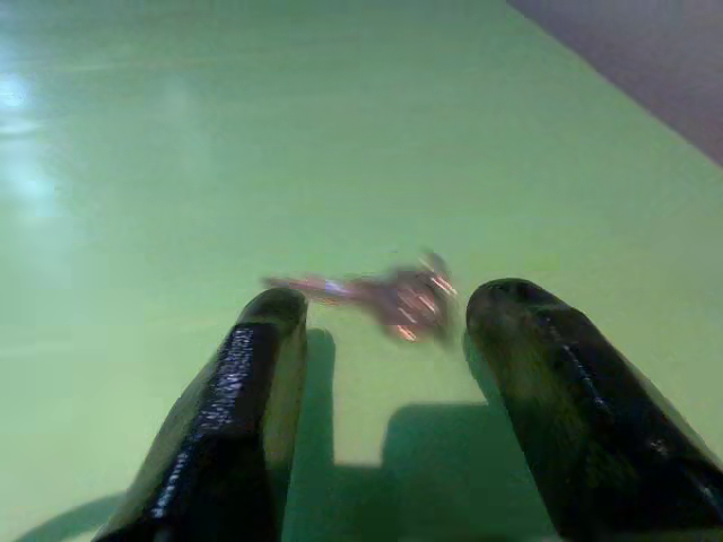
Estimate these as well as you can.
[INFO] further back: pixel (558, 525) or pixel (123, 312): pixel (123, 312)
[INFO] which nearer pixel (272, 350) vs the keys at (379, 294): pixel (272, 350)
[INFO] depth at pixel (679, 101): 22.4 cm
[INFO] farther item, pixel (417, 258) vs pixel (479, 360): pixel (417, 258)
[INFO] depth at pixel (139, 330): 12.5 cm
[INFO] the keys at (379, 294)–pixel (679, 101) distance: 19.8 cm
